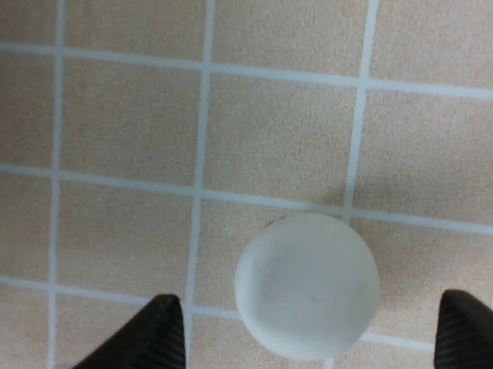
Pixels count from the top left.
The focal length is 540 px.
A grasp on the matte white ball requires a jaw opening of about 4 cm.
The matte white ball has a depth from the camera of 13 cm.
